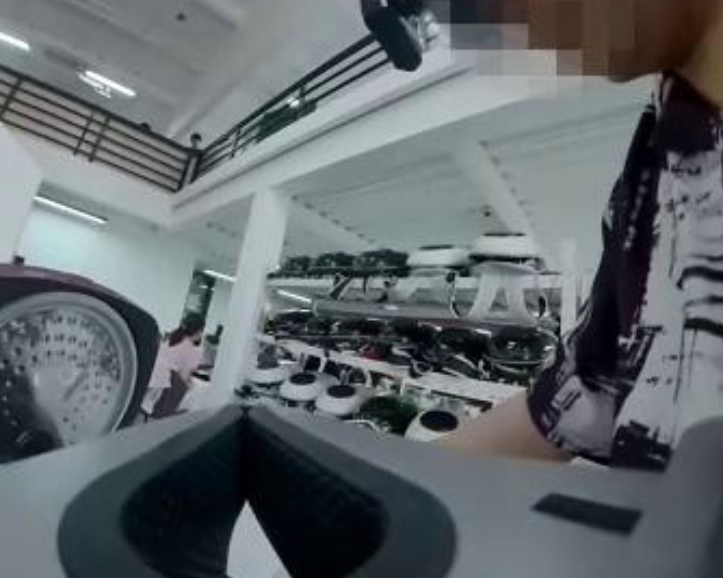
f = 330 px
**In this picture, how far from the camera is the spot at pixel (217, 100)?**
Around 478 cm.

**From the spot at pixel (278, 241), how far is the spot at pixel (217, 100)?**
About 400 cm.

**Could you estimate how much farther the spot at pixel (278, 241) is from the camera than the spot at pixel (503, 109)?**
Approximately 116 cm.

**Let me know the depth of the spot at pixel (258, 66).**
Close to 408 cm.

**More than 170 cm between the camera and the spot at pixel (278, 243)? Write 1 for yes and 0 for no.**
1

**In this picture, how far from the camera is the spot at pixel (66, 323)?**
Maybe 24 cm.

**The spot at pixel (195, 3) — depth?**
Estimated at 377 cm.

